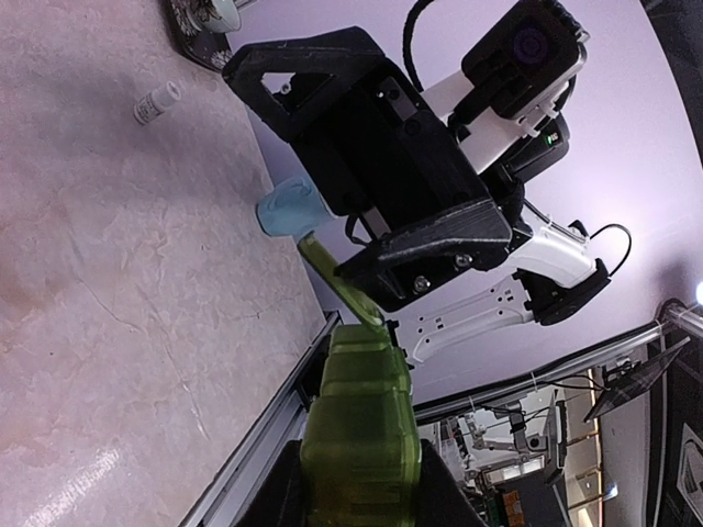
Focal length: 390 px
(1) dist point column 498, row 75 to point column 280, row 257? Answer in inches.
Solution: 20.7 inches
(2) farther from camera: point column 498, row 75 or point column 280, row 257?
Solution: Point column 280, row 257
(3) For point column 588, row 328 and point column 367, row 399, which is farther from the camera?
Solution: Point column 588, row 328
(4) Point column 470, row 277 nearer to the lens than point column 377, row 224?
Solution: No
(5) Find out if point column 631, row 344 is farther than 20 inches from the camera
Solution: Yes
